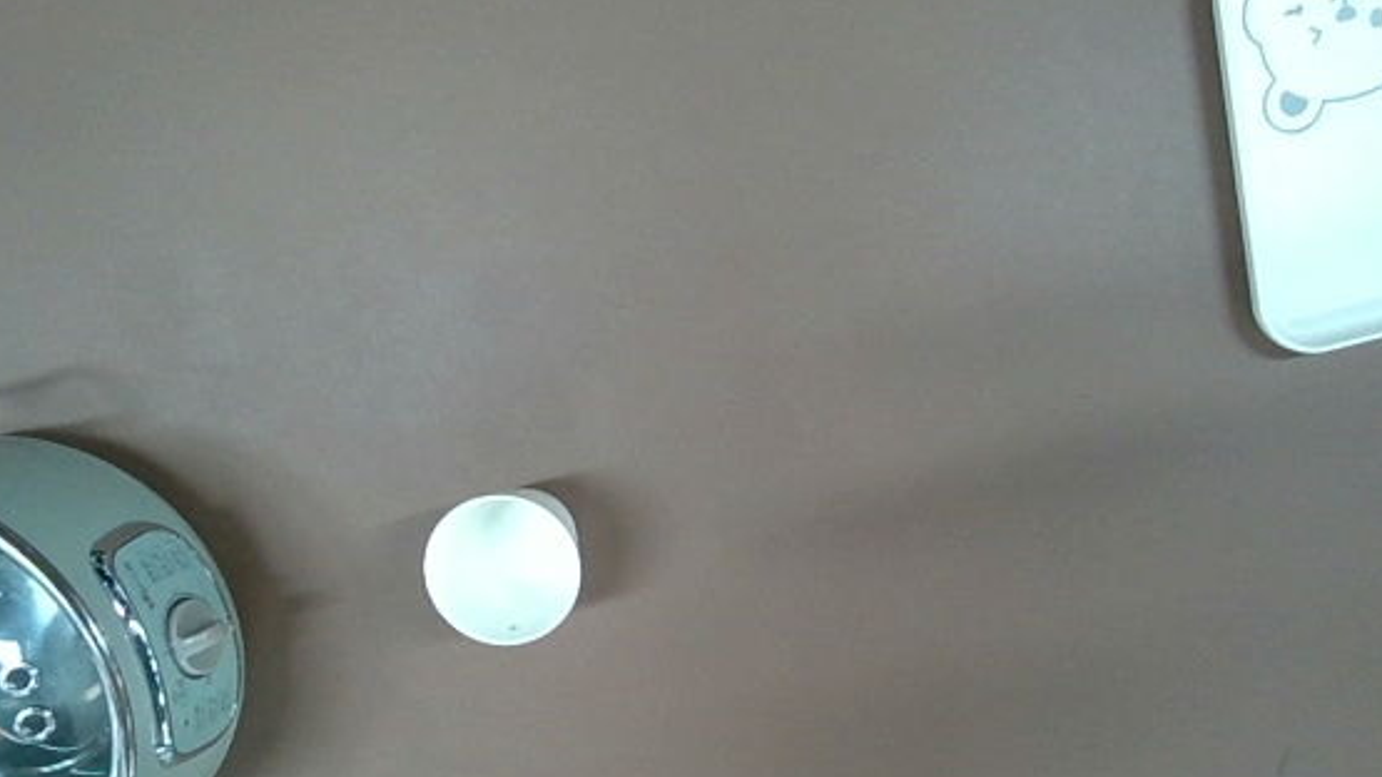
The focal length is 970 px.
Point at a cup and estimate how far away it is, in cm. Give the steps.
Location: (501, 564)
Endpoints: (426, 583), (578, 557)
Span in pixels = sqrt((578 - 426)^2 + (583 - 557)^2) = 154 px
Real span ≈ 7.8 cm
Distance = focal length * real span / span in pixels = 970 * 7.8 / 154 = 49.1 cm
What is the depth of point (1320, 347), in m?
0.521
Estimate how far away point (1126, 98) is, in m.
0.508
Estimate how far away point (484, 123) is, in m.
0.515
